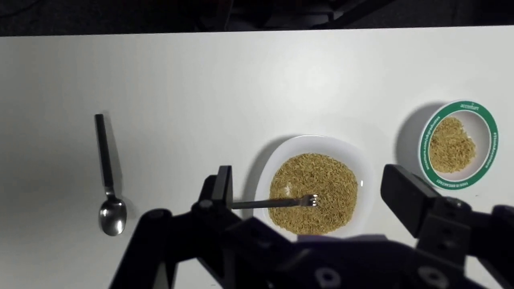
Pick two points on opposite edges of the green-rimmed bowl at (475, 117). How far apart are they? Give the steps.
Actual span ≈ 16.3 cm
Edges: (440, 187), (476, 102)
Span in the image = √((476 − 440)² + (187 − 102)²) = 92 px
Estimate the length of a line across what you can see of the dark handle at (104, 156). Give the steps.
Actual span ≈ 11.4 cm
Edges: (98, 114), (109, 187)
Span in the image = √((109 − 98)² + (187 − 114)²) = 74 px
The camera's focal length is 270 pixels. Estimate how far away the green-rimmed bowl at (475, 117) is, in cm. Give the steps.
Depth = focal length × actual span / span in the image = 270 × 16.3 / 92 = 47.8 cm
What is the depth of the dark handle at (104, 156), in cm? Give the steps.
Depth = focal length × actual span / span in the image = 270 × 11.4 / 74 = 41.6 cm
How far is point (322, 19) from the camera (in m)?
1.136
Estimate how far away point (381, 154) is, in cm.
51.5
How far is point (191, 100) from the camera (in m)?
0.444
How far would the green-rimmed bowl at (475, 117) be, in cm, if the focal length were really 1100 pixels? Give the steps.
Depth = focal length × actual span / span in the image = 1100 × 16.3 / 92 = 194.9 cm
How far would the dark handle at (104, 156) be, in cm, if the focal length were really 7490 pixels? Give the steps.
Depth = focal length × actual span / span in the image = 7490 × 11.4 / 74 = 1153.9 cm
